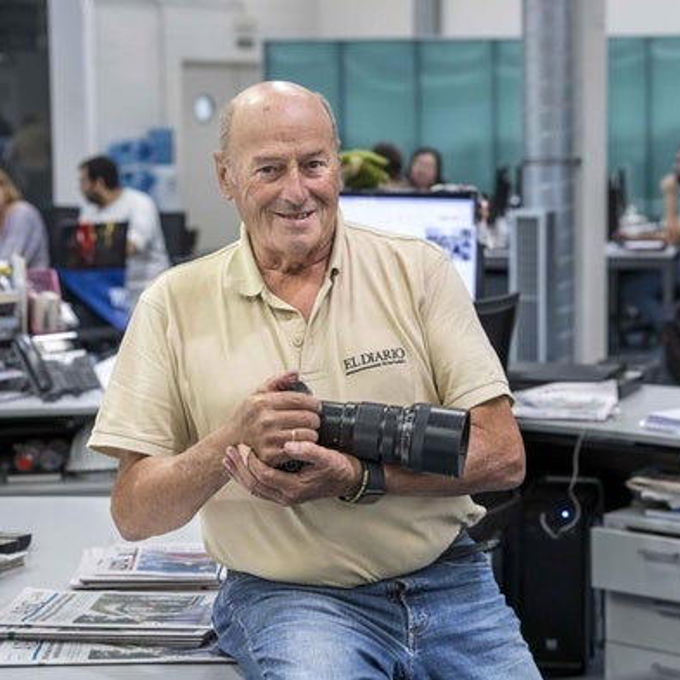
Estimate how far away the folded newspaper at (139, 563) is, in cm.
255.9
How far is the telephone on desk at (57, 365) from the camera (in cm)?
466.4
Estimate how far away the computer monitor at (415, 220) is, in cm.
460.5
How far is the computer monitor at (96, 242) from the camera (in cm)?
802.3
